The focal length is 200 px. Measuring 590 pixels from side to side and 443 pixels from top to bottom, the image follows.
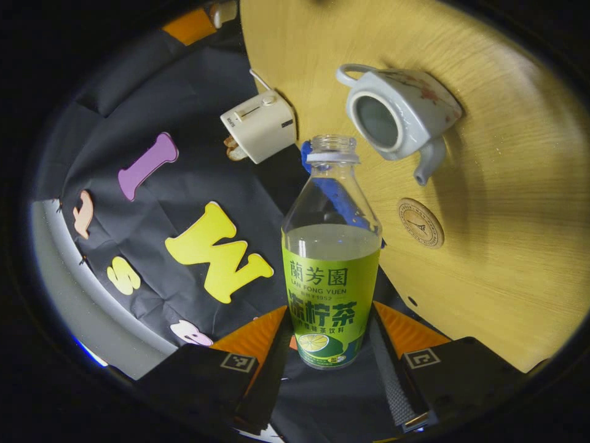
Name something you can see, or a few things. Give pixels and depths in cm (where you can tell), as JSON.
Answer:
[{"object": "white teapot", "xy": [404, 114]}, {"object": "green-labelled water bottle", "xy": [332, 270]}, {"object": "round coaster", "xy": [420, 223], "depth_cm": 26.4}]

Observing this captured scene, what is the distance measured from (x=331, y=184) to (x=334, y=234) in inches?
1.22

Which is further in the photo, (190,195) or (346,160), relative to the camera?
(190,195)

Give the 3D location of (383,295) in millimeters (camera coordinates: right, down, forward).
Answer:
(347, 341, 679)

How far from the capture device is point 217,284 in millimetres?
637

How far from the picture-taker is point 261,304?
66.1 cm

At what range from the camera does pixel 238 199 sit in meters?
0.584

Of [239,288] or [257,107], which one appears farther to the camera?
[239,288]

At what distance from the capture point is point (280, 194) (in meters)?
0.582

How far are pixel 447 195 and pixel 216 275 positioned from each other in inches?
27.24

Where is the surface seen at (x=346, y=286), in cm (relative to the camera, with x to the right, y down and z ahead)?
(2.6, 3.8, 9.3)

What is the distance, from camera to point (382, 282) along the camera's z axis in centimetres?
67.6

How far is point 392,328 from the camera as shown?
0.289 ft

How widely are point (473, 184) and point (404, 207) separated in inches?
6.43

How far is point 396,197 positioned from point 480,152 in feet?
0.632

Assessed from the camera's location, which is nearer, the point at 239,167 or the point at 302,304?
the point at 302,304

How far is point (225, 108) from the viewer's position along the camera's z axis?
553 mm

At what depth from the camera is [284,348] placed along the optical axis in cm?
9.9
